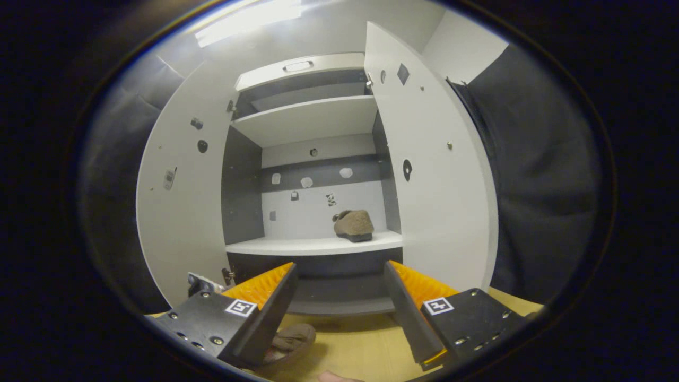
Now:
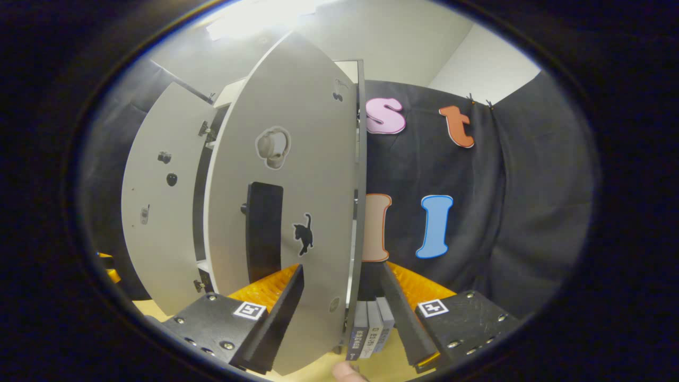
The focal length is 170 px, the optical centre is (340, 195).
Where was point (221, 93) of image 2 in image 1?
[241, 79]
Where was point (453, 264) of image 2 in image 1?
hidden
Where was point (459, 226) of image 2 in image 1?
hidden
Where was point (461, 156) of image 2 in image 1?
hidden
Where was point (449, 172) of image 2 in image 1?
hidden
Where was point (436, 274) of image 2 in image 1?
hidden
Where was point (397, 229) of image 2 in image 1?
hidden
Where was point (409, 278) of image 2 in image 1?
on the gripper
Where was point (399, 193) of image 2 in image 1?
hidden
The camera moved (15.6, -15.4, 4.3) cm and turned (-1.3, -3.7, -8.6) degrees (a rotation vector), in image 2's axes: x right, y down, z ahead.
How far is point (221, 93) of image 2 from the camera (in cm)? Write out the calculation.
In image 1: (241, 79)
Lens distortion: too large to triangulate
Depth ≈ 40.7 cm
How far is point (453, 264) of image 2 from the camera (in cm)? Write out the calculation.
In image 1: hidden, so can't triangulate
Depth ≈ 60.7 cm
